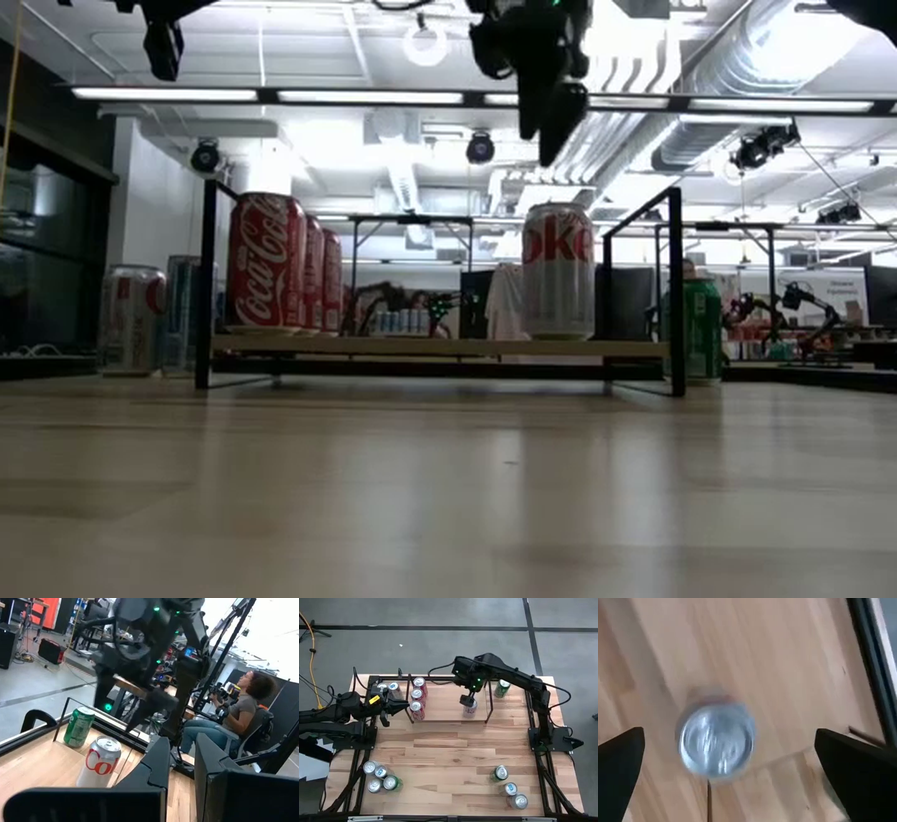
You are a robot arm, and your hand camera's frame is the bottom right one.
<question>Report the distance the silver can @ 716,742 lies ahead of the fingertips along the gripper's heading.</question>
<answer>5.2 centimeters.</answer>
